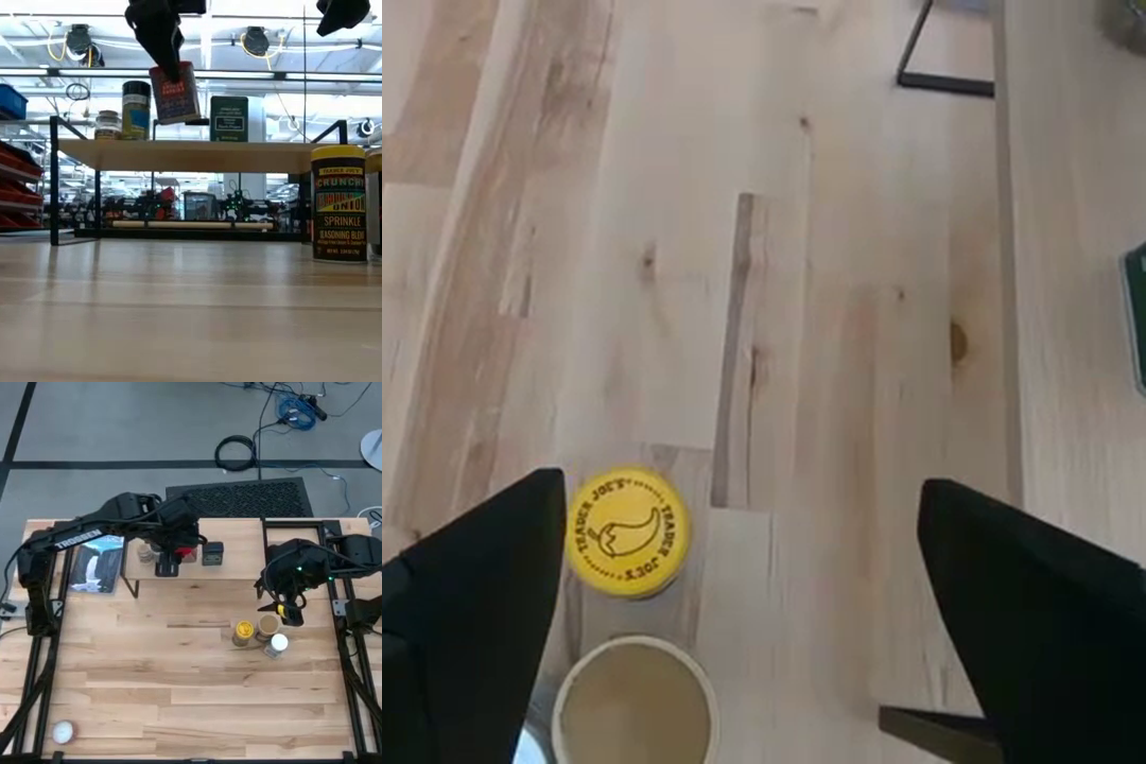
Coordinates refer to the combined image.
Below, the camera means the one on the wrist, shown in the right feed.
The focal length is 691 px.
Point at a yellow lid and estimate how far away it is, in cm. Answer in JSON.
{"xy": [627, 529], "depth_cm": 26.0}
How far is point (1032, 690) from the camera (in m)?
0.078
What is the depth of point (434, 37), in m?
0.467
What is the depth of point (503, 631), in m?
0.079
